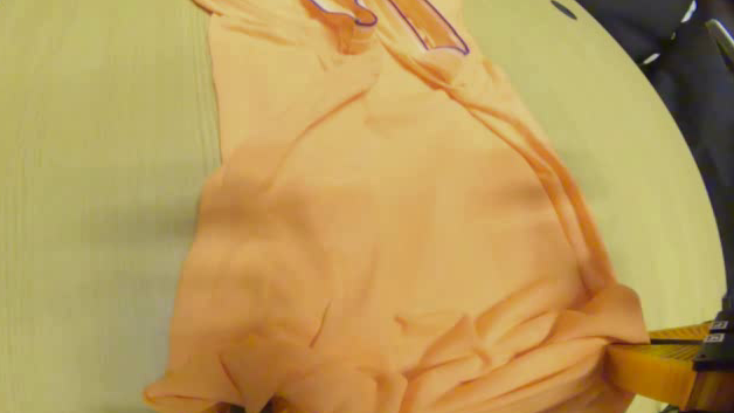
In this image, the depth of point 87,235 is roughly 14.7 centimeters.
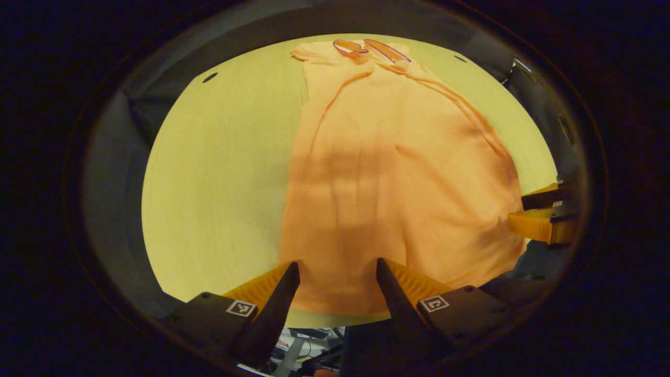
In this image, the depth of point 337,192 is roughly 14.4 centimeters.
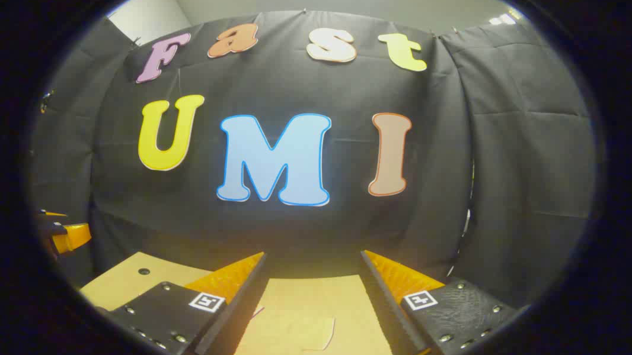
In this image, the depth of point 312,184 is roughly 53.9 centimeters.
